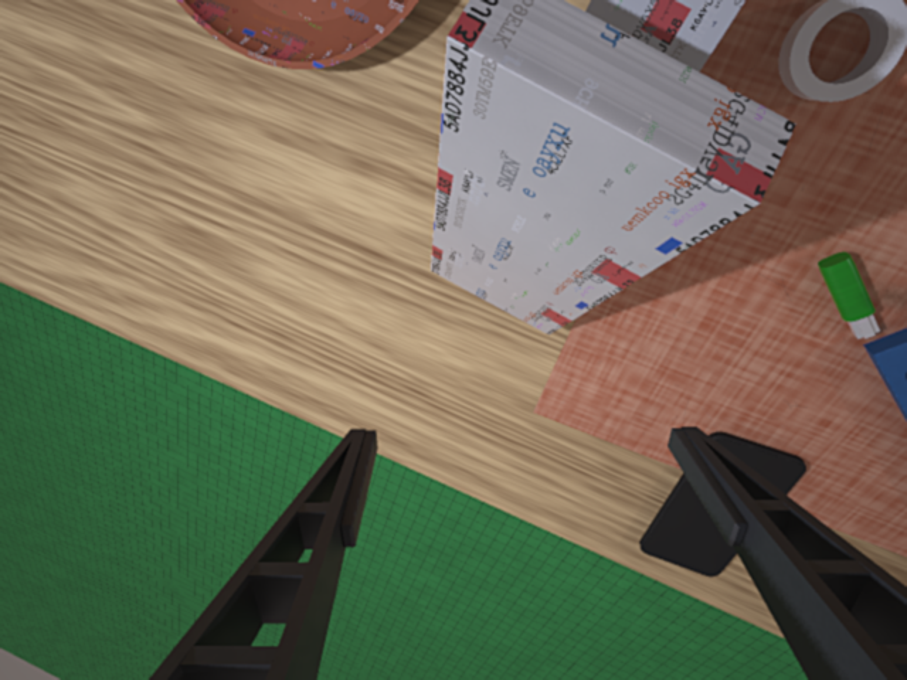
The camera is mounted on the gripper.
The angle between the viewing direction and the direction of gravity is 33°.
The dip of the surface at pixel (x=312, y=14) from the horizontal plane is 2°.
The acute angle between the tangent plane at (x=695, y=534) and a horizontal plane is 0°.
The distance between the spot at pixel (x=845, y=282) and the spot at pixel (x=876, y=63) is 11.7 cm.
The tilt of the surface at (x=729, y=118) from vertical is 48°.
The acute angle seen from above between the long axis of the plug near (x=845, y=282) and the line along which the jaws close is 55°.
